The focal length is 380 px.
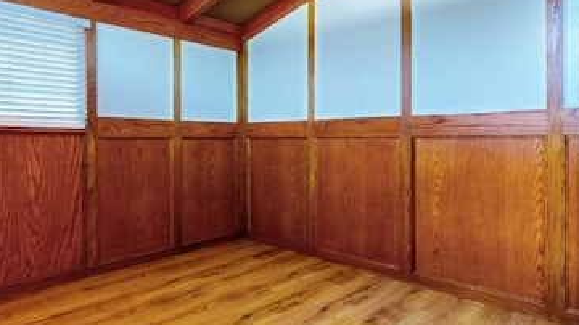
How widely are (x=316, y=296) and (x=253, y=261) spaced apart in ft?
2.81

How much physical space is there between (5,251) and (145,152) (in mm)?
1185

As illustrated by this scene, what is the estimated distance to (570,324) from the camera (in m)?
2.18

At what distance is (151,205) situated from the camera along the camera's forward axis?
3286 mm

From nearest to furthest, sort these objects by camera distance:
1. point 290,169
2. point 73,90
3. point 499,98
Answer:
1. point 499,98
2. point 73,90
3. point 290,169

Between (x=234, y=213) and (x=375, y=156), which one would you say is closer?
(x=375, y=156)

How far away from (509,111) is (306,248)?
195cm

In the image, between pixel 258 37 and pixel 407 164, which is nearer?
pixel 407 164

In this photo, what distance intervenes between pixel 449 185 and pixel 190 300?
184 centimetres

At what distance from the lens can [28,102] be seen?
259 centimetres

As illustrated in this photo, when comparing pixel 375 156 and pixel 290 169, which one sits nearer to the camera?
pixel 375 156

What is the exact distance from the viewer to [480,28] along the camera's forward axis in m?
2.40

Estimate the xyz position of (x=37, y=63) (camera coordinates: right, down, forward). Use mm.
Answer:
(-1777, -703, 2619)

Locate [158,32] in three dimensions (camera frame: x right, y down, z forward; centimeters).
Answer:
(-113, -112, 322)

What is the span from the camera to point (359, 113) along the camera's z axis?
3.05 meters

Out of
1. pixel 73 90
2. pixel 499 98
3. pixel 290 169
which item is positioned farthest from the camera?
pixel 290 169

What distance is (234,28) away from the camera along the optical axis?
3.78 meters

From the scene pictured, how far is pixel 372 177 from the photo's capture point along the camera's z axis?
302 centimetres

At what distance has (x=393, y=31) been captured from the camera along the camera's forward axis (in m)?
2.80

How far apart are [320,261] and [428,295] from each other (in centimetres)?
96

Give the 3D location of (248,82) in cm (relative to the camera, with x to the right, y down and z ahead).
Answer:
(-42, -82, 386)

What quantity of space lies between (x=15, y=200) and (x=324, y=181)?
228cm

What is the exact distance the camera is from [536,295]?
2.29m
